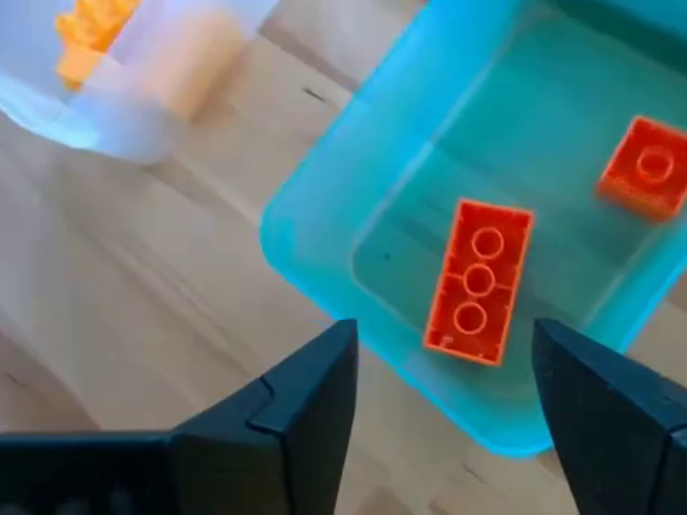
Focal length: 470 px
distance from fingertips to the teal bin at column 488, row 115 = 6.1in
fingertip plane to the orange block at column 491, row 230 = 3.6in
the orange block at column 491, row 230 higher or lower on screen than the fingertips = higher
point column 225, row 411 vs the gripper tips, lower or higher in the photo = lower
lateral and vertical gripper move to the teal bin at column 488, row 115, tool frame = right 1.2in / up 1.6in
